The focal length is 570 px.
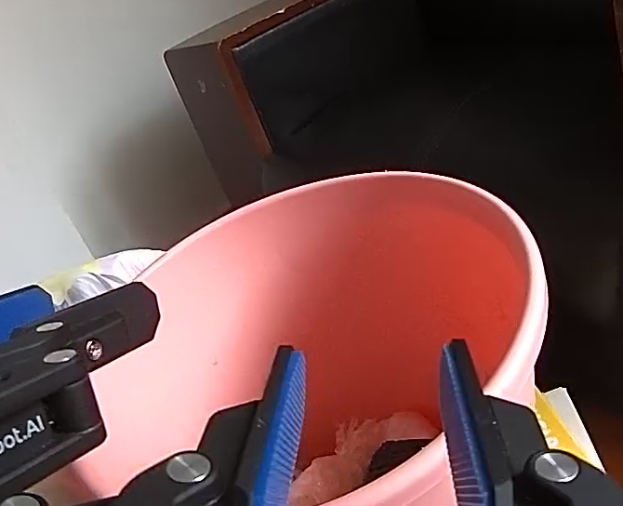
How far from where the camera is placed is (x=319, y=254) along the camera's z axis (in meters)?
0.35

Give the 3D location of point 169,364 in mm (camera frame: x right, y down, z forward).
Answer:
(-83, 65, 321)

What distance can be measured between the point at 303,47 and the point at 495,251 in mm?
670

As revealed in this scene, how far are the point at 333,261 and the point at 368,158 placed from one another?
40.3 cm

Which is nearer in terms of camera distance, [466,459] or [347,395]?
[466,459]

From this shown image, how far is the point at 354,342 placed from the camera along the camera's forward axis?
1.213 ft

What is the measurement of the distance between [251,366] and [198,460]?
28.4 cm

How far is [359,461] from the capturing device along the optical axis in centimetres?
34.8

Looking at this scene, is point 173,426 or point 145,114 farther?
point 145,114

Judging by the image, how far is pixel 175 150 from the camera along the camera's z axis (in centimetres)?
132.4

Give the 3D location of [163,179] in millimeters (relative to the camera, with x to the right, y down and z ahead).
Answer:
(-355, -169, 1326)

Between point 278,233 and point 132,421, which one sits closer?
point 132,421

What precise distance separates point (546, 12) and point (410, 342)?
713mm

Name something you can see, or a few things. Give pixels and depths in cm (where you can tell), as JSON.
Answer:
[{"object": "bucket", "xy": [368, 288], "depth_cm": 34.8}, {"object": "yellow booklet", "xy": [554, 428]}]

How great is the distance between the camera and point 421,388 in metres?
0.37

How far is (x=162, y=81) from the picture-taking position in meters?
1.26

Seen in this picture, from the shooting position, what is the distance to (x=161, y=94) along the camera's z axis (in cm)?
126.7

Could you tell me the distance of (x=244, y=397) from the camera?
14.34 inches
